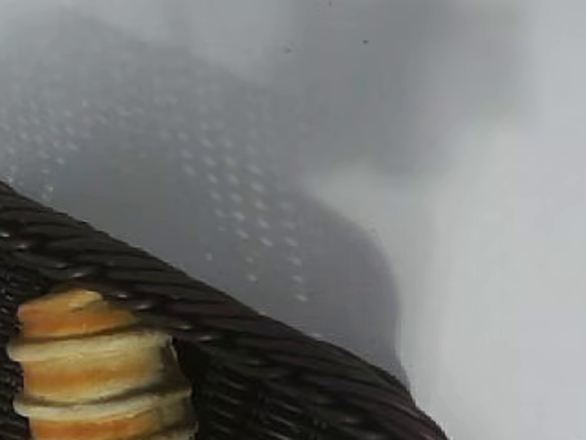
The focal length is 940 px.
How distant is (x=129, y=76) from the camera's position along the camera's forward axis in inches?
15.44

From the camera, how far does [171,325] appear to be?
0.262 meters

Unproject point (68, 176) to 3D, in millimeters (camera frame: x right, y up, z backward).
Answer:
(-94, 18, -395)

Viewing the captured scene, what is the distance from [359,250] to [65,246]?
0.413 ft

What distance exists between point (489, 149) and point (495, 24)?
0.046 meters

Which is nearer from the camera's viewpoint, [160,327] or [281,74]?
[160,327]

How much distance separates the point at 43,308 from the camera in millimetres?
339

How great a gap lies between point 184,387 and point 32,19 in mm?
175

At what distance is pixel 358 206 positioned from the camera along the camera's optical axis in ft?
1.180

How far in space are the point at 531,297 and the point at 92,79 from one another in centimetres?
19.9

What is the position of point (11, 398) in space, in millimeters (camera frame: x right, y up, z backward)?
(-119, -76, -394)

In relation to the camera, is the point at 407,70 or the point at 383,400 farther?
the point at 407,70

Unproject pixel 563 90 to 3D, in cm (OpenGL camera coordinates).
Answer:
(9.7, 4.6, -34.2)

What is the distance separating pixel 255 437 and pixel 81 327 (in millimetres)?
80

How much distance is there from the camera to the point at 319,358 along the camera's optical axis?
25.6cm

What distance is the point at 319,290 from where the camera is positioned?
1.184ft

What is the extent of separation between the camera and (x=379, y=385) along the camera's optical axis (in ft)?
0.832

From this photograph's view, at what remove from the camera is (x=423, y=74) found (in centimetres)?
35.7

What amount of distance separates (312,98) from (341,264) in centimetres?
6.6

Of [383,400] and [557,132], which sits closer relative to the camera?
[383,400]

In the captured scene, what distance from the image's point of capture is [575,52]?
1.122ft
